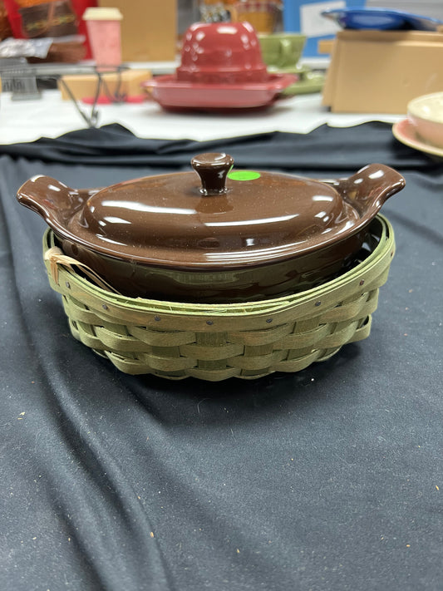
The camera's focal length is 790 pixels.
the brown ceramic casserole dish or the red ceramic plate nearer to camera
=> The brown ceramic casserole dish
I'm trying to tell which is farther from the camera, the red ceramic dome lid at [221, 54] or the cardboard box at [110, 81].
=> The cardboard box
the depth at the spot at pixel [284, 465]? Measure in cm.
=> 65.6 centimetres
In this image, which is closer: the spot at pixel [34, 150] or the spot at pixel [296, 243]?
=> The spot at pixel [296, 243]
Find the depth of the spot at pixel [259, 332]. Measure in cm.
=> 66.1 centimetres
